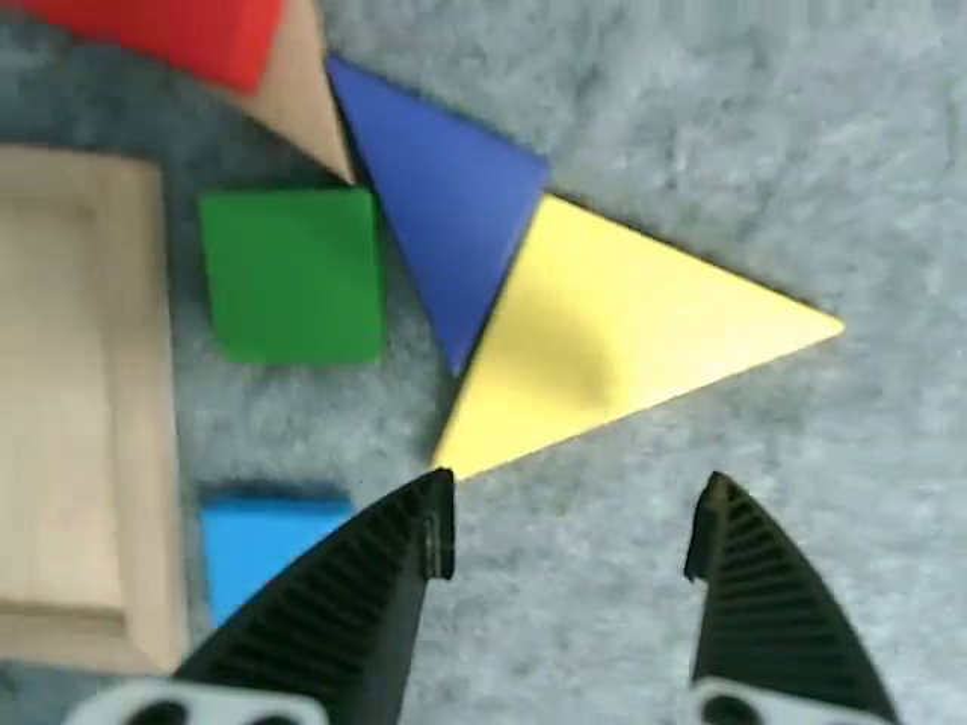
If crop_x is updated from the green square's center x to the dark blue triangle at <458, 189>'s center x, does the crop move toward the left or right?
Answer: right
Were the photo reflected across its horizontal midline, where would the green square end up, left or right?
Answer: left
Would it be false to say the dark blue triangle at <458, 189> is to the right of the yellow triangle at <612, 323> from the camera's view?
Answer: yes
